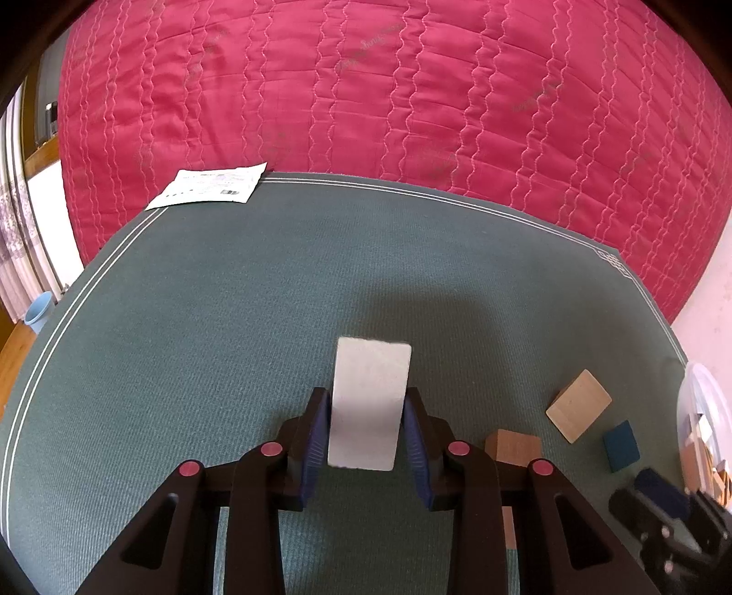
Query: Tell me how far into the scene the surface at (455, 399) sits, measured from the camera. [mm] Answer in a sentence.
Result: The z-distance from the camera to the surface at (455, 399) is 147 millimeters.
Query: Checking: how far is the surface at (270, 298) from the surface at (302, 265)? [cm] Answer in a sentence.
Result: Taking depth into account, the surface at (270, 298) and the surface at (302, 265) are 4.1 centimeters apart.
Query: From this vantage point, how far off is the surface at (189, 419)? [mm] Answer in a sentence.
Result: The depth of the surface at (189, 419) is 116 millimeters.
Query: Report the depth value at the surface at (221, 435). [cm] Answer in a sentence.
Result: In camera coordinates, the surface at (221, 435) has a depth of 11.6 centimeters.
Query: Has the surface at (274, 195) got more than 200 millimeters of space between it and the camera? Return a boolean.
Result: true
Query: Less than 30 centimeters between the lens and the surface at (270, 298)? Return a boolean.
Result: true
